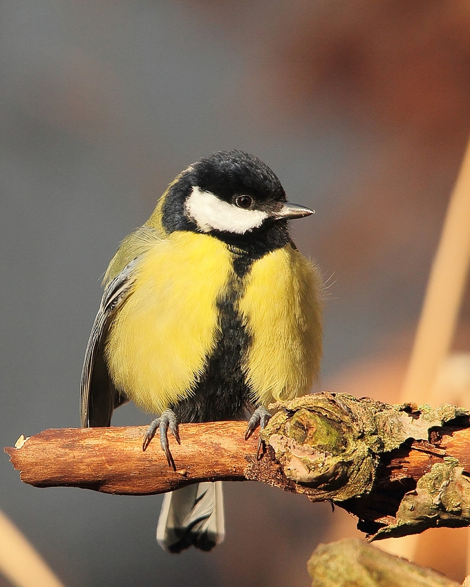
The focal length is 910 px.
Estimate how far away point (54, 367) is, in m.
0.365
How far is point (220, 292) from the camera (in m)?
0.257
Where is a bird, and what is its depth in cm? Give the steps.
Pixel: (204, 321)
Edges: (160, 545), (243, 152)
Span in the image = √((243 - 160)² + (545 - 152)²) = 402 px
Real span ≈ 11.8 cm
Depth = focal length · real span / span in the image = 910 · 11.8 / 402 = 26.7 cm
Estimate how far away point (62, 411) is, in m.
0.356
